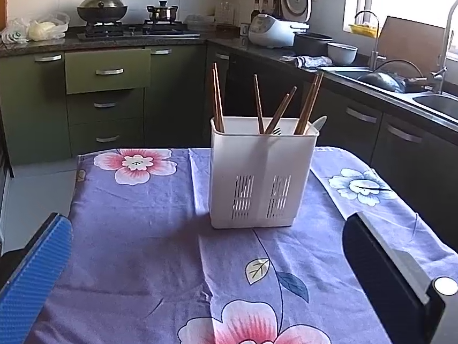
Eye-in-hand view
Which way should I slide the picture under the crop box to centre the purple cloth at [156, 290], left or right?
A: left B: right
Answer:
B
Suppose a robot drags the purple cloth at [156, 290] a little to the right. Relative to the image, is that toward the centre or away from the centre?
A: toward the centre B: away from the centre
Answer:
A
